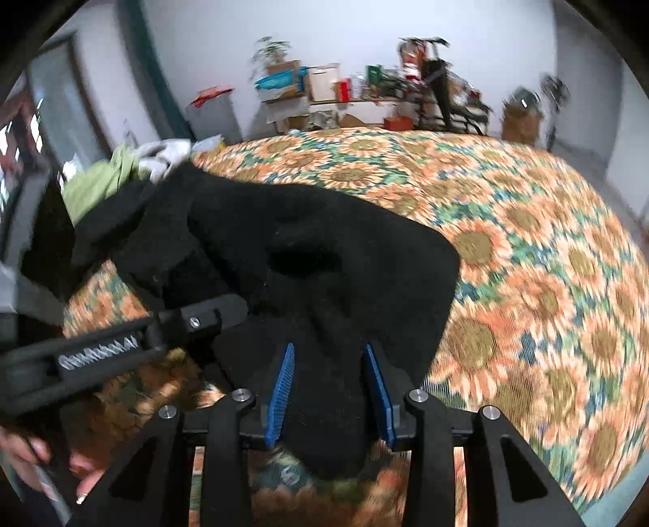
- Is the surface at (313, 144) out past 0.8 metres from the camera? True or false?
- false
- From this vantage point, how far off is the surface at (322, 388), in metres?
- In camera coordinates, the surface at (322, 388) has a depth of 0.10 metres.
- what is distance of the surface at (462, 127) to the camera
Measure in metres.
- The surface at (462, 127) is at a depth of 1.41 metres.
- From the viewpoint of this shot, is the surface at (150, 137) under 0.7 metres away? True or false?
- false
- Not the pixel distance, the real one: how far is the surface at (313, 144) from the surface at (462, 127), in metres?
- Measured in 3D, the distance from the surface at (313, 144) to the surface at (462, 127) is 1.80 metres.
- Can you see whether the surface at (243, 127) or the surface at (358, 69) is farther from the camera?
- As for the surface at (243, 127) and the surface at (358, 69), the farther away is the surface at (243, 127).
